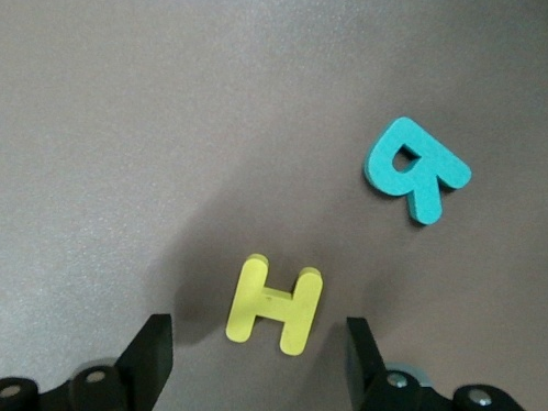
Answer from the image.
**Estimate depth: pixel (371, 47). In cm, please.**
I'd estimate 14.6 centimeters.

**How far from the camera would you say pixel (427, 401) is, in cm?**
Somewhere near 11.1 centimeters.

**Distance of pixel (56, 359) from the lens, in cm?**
Depth: 16.5 centimeters.

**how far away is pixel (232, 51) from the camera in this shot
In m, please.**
Pixel (232, 51) sits about 0.147 meters away.

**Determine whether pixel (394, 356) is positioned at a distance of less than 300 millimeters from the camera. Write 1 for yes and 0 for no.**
1

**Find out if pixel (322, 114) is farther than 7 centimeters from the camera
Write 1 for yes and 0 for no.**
1

